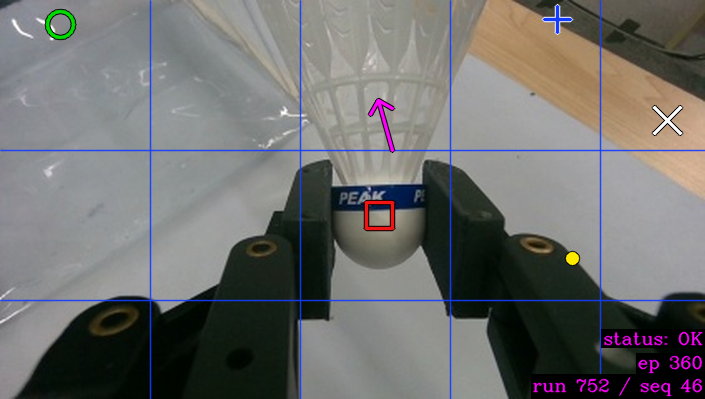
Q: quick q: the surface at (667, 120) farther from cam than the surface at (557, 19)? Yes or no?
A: No
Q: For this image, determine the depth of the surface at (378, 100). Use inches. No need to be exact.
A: 4 inches
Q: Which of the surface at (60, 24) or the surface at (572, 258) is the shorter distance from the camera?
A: The surface at (572, 258)
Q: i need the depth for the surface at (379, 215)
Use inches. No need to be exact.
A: 4 inches
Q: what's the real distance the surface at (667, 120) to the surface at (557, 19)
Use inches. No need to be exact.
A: 51 inches
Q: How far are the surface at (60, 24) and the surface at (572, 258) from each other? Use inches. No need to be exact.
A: 17 inches
